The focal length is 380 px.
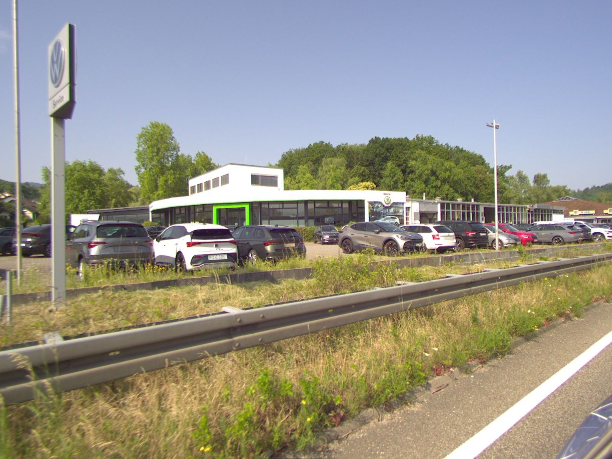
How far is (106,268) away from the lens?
889cm

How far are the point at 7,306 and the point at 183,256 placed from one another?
4.67 metres

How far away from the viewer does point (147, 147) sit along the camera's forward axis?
65.5 meters

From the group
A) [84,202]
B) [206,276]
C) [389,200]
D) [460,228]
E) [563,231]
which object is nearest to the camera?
[206,276]

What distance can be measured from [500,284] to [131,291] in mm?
7100

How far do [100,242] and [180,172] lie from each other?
212 feet

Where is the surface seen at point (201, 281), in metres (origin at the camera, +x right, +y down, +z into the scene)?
(-2.55, 1.23, 9.22)

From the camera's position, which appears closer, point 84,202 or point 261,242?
point 261,242

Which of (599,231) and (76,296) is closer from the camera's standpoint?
(76,296)

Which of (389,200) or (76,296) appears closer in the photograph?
(76,296)

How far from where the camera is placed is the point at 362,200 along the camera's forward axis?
44.4 metres

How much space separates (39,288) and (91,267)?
100 centimetres

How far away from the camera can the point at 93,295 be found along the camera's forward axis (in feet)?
24.9

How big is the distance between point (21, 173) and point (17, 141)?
2.20ft

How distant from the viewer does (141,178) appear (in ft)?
218

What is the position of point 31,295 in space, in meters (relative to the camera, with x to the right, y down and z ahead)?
(-5.27, 1.21, 7.18)

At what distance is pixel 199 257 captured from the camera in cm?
1090

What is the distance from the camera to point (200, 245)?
1105 cm

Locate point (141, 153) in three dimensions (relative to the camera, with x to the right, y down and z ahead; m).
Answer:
(-28.31, -12.59, 64.68)

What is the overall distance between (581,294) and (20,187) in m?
11.5

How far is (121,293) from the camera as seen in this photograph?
7.56 m

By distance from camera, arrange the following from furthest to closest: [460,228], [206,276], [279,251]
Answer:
[460,228]
[279,251]
[206,276]

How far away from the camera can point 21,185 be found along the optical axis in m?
8.16
